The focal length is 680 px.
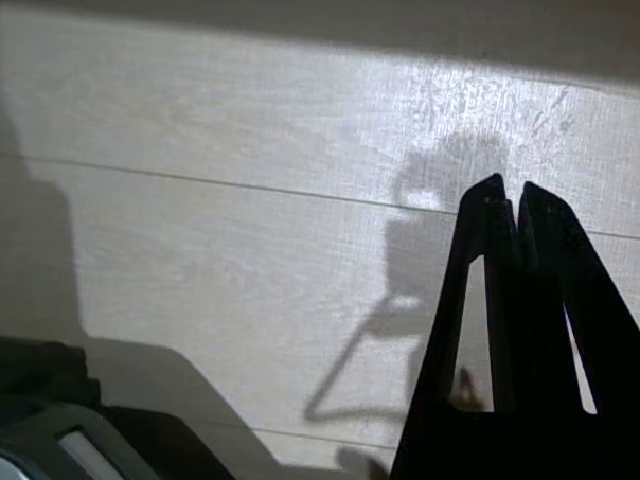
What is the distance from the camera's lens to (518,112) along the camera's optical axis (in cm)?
52.8

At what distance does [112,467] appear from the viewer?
399 millimetres

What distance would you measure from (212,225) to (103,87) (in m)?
0.143

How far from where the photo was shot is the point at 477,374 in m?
0.541

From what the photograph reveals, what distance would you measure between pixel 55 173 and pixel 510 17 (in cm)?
39.1

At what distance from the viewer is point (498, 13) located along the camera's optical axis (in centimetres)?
52.8

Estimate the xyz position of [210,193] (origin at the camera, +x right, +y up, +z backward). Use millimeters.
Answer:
(-86, 38, -581)

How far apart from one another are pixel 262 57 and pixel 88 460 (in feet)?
1.073

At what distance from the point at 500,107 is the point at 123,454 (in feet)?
1.176

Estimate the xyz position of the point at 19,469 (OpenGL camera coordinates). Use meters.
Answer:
(-0.135, -0.106, -0.348)

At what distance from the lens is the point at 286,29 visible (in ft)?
1.847

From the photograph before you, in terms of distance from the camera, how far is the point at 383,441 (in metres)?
0.561

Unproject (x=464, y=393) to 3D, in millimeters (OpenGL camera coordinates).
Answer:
(118, -126, -547)

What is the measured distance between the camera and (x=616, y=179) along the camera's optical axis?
513 mm

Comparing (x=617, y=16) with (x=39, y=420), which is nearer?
(x=39, y=420)

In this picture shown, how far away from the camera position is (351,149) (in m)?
0.556

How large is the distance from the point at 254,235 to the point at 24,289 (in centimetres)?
19.5

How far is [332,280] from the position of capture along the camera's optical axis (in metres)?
0.563

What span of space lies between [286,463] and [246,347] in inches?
3.98

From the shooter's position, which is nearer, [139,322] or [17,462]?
[17,462]

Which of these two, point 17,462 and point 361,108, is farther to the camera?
point 361,108
